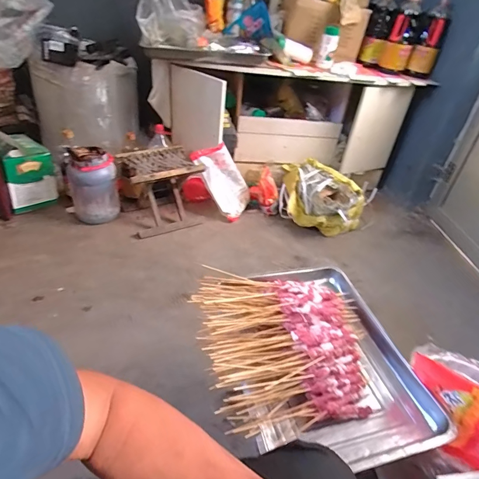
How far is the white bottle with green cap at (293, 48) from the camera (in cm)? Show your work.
Opposite edges: (277, 40), (312, 55)
Real size ≈ 15.3 cm
Apparent size = √((312 - 277)² + (55 - 40)²) = 38 px
Focal length ≈ 350 px
Distance = focal length × real size / apparent size = 350 × 15.3 / 38 = 140.9 cm
